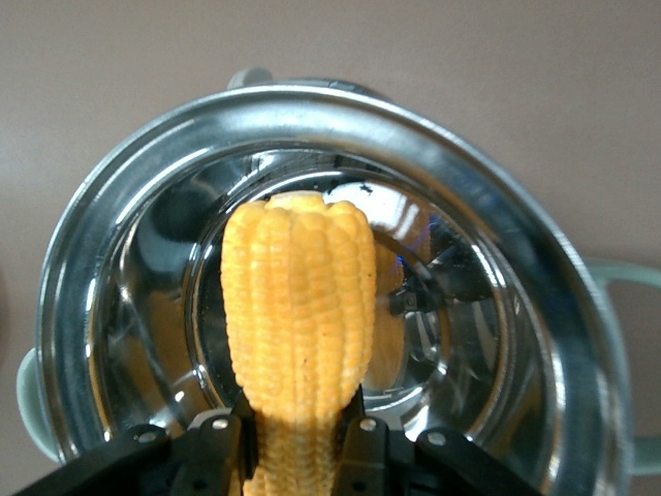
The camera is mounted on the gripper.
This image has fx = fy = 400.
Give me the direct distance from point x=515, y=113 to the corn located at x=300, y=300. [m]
~0.195m
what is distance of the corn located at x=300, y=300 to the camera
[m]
It's roughly 0.112m from the lens.
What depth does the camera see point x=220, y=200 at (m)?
0.172m, roughly.
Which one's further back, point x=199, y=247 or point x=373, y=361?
Point x=373, y=361, by depth.
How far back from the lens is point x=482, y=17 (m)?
Approximately 0.234m.
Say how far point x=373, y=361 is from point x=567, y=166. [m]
~0.160m
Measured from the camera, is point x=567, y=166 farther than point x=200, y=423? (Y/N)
Y
